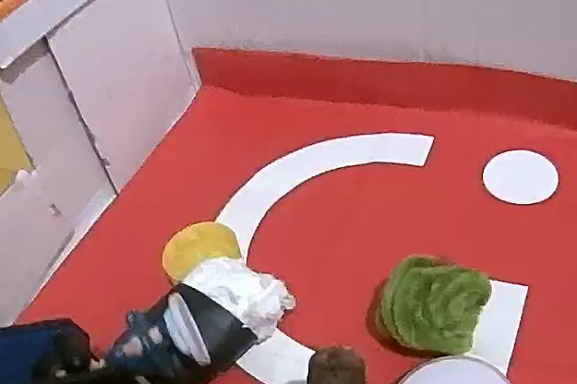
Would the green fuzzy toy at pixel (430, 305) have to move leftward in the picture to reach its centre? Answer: Yes.
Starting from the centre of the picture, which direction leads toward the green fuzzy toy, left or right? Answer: Right.
